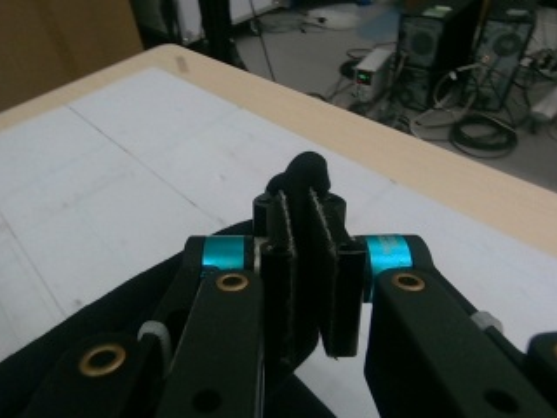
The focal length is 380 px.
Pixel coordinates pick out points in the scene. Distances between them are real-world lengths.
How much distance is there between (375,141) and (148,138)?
0.772 feet

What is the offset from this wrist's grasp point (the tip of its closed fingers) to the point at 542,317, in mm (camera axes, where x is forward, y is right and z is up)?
(117, 152, -55)

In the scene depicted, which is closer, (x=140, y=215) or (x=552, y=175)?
(x=140, y=215)

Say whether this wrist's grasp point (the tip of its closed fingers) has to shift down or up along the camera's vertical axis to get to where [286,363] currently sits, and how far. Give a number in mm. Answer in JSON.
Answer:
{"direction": "down", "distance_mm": 28}

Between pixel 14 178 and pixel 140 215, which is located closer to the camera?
pixel 140 215

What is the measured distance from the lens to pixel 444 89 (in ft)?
5.049

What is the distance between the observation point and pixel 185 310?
0.072 meters

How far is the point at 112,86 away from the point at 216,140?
0.216m

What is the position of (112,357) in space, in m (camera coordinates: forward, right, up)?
(0.055, -0.025, -0.022)

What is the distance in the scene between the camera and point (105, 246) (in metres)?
0.291

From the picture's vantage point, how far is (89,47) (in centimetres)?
162.0

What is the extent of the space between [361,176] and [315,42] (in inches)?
81.50

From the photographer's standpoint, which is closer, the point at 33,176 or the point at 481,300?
the point at 481,300

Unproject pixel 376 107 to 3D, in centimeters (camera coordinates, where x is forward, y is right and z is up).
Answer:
(163.6, 41.7, 43.4)

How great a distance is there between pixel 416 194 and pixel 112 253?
0.245 m

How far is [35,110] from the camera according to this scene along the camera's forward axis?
0.490 meters

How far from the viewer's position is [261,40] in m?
2.220

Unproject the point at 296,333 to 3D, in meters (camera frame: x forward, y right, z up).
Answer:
(0.090, 0.004, -0.029)

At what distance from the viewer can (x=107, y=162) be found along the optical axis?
37.0 centimetres

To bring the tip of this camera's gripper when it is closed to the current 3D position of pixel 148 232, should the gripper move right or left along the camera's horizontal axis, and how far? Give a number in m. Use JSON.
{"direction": "left", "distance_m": 0.107}

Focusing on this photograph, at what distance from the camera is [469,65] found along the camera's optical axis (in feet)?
4.702

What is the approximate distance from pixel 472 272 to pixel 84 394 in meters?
0.257

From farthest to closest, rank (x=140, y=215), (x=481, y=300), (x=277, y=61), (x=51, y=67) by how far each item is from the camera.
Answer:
(x=277, y=61) > (x=51, y=67) > (x=140, y=215) > (x=481, y=300)

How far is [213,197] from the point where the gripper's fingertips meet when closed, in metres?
0.219

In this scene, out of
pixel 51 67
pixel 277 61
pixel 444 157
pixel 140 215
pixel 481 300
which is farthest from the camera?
pixel 277 61

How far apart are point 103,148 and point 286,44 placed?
2009 mm

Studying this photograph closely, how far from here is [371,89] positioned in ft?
5.222
